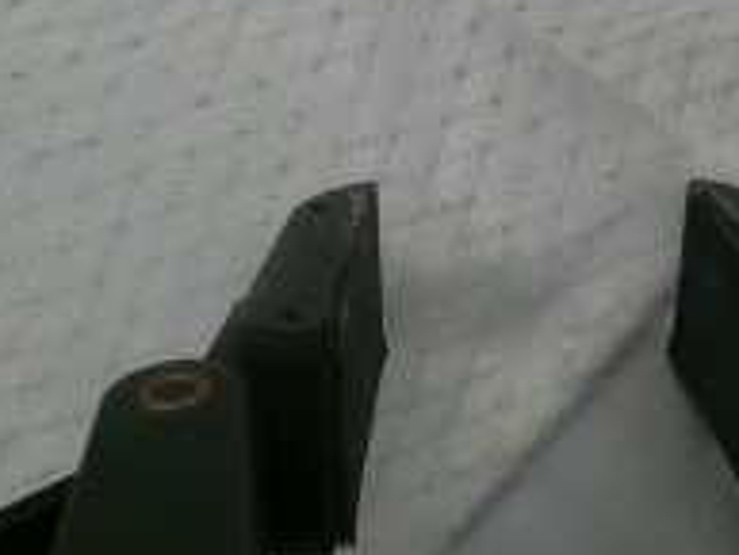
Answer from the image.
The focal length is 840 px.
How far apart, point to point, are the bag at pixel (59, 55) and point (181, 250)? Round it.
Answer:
6 cm
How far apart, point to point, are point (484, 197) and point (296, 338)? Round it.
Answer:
5 cm
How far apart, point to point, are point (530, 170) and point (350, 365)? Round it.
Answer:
5 cm
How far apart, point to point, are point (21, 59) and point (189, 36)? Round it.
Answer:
3 cm
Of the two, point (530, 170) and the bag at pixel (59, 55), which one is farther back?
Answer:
The bag at pixel (59, 55)
